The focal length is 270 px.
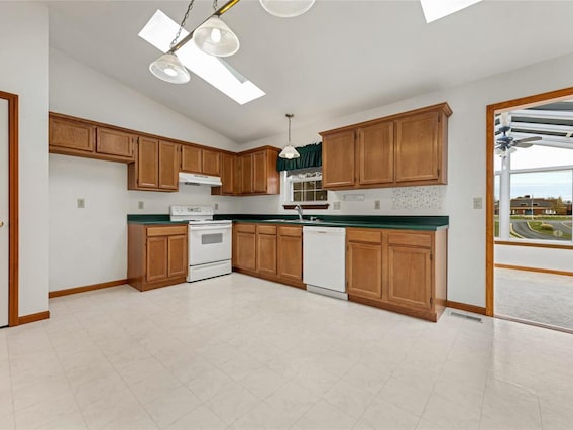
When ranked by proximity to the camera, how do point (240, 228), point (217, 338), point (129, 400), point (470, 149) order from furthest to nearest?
1. point (240, 228)
2. point (470, 149)
3. point (217, 338)
4. point (129, 400)

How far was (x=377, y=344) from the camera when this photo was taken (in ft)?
7.32

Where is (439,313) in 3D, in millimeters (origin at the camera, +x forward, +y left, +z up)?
(2853, -1611, -1037)

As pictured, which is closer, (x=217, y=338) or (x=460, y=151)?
(x=217, y=338)

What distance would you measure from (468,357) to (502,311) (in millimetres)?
1453

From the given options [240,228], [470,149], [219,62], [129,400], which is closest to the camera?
[129,400]

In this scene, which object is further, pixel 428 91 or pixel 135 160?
pixel 135 160

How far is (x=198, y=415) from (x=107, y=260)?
10.7 ft

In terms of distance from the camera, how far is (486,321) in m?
2.74

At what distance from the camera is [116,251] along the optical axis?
155 inches

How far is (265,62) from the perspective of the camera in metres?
3.18

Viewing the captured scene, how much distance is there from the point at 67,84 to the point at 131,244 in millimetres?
2268

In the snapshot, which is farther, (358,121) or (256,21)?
(358,121)

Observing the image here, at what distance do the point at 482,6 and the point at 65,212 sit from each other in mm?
4959

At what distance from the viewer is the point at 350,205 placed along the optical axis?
158 inches

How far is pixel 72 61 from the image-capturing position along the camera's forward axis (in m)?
3.52

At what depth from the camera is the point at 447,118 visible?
3113mm

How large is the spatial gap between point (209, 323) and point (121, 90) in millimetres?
3624

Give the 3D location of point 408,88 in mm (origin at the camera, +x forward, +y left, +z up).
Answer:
(3238, -1456, 1519)

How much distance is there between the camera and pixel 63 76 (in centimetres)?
343

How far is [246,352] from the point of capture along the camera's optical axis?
2.08 meters

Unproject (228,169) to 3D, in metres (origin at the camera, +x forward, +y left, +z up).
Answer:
(5.08, 1.10, 0.87)

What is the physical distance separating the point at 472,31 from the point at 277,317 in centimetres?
323
